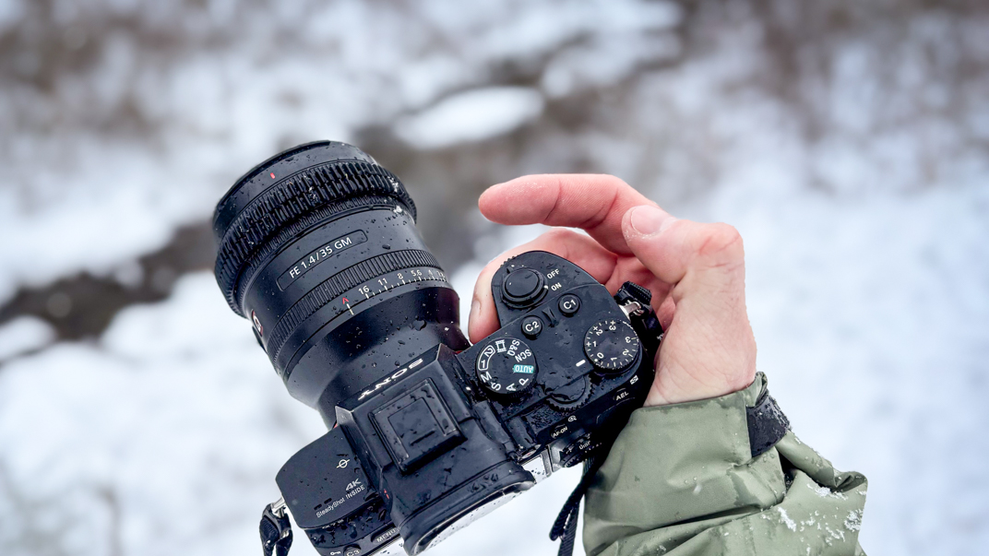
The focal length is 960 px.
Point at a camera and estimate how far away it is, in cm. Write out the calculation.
Pixel: (415, 358)
Endpoints: (216, 211), (575, 464)
Size in the image = sqrt((575 - 216)**2 + (464 - 211)**2) = 439 px
Actual size ~ 14.1 cm
Distance = focal length * actual size / size in the image = 960 * 14.1 / 439 = 30.8 cm
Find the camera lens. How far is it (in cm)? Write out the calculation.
Pixel: (330, 271)
Endpoints: (266, 160), (387, 372)
Size in the image = sqrt((387 - 266)**2 + (372 - 160)**2) = 244 px
Actual size ~ 8.3 cm
Distance = focal length * actual size / size in the image = 960 * 8.3 / 244 = 32.7 cm
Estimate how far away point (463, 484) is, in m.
0.28
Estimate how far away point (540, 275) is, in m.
0.31
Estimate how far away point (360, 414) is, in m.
0.30
